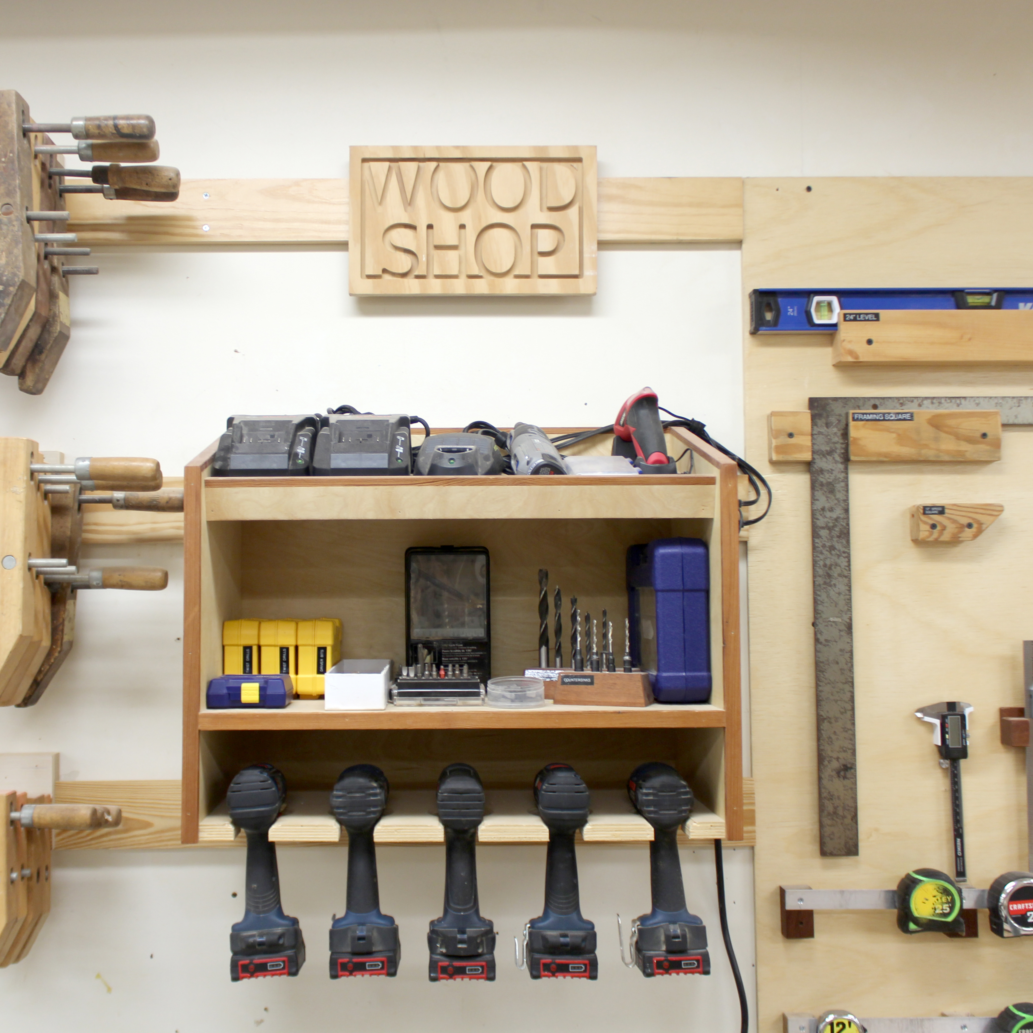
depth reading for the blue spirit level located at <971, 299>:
1.23 meters.
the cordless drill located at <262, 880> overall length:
0.23 meters.
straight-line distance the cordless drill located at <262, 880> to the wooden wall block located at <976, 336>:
1.13 meters.
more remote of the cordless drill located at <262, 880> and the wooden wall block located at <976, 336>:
The wooden wall block.
